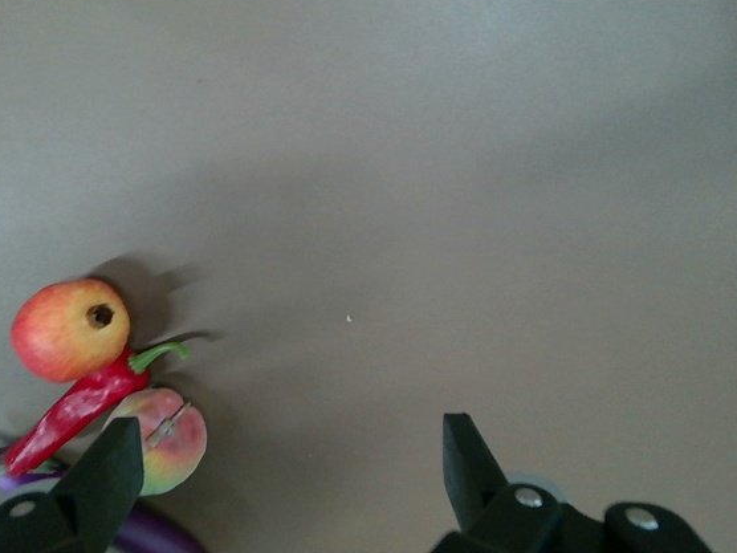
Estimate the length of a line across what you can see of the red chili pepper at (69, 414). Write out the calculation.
Physical span ≈ 16.8 cm
Edges: (6, 461), (167, 342)
Span in the image = √((167 − 6)² + (461 − 342)²) = 200 px
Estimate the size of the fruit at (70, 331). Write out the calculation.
Physical span ≈ 6.7 cm
Edges: (50, 286), (89, 373)
Span in the image = √((89 − 50)² + (373 − 286)²) = 95 px
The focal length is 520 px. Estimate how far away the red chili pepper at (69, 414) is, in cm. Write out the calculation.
Distance from the camera = focal length × physical span ÷ span in the image = 520 × 16.8 ÷ 200 = 43.7 cm
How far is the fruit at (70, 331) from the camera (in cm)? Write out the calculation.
Distance from the camera = focal length × physical span ÷ span in the image = 520 × 6.7 ÷ 95 = 36.7 cm
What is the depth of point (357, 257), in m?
0.403
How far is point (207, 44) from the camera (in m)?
0.367
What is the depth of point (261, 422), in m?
0.443
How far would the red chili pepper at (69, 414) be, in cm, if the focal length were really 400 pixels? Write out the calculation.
Distance from the camera = focal length × physical span ÷ span in the image = 400 × 16.8 ÷ 200 = 33.6 cm
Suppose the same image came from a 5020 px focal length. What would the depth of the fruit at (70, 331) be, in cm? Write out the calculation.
Distance from the camera = focal length × physical span ÷ span in the image = 5020 × 6.7 ÷ 95 = 354.0 cm
